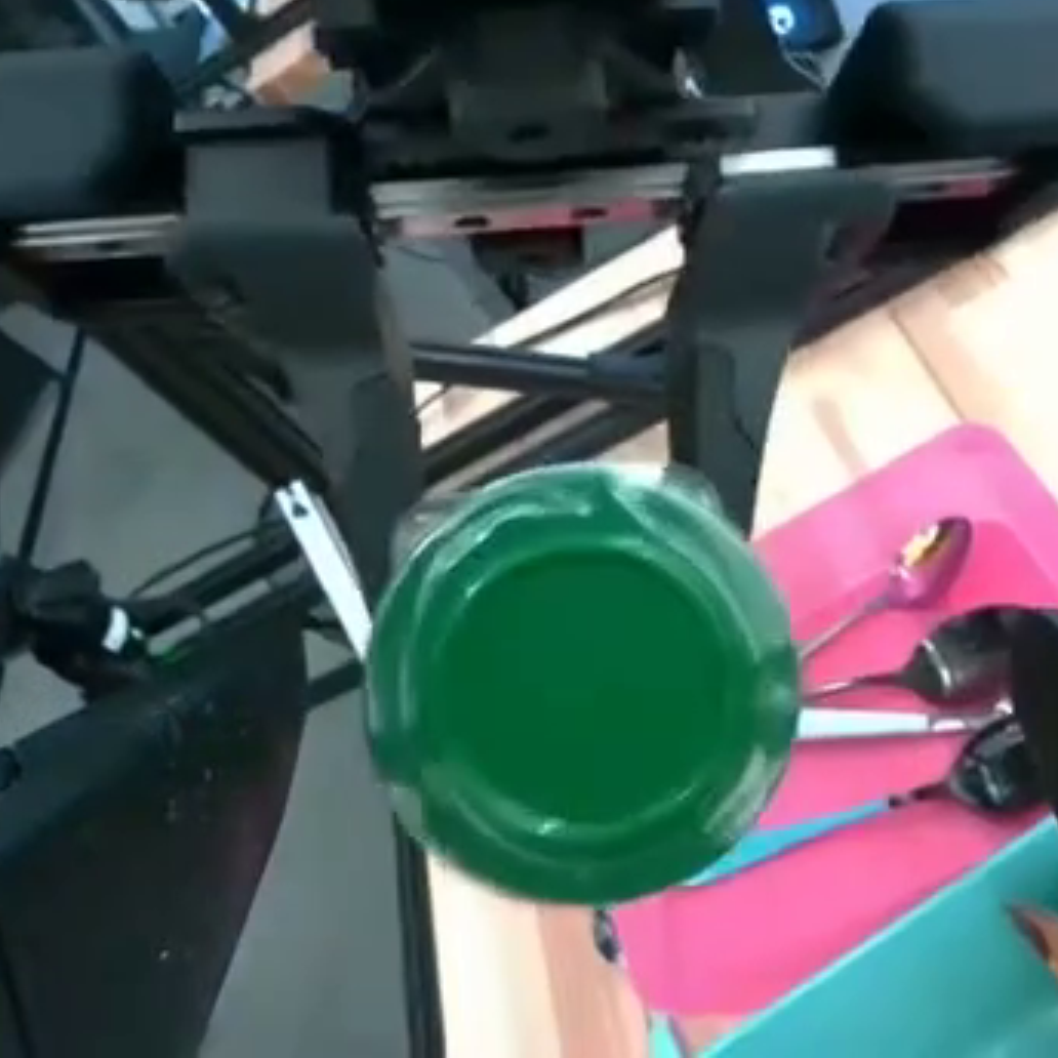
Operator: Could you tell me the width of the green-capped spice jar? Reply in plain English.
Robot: About 43 millimeters.
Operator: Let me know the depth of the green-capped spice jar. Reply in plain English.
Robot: Maybe 102 millimeters.
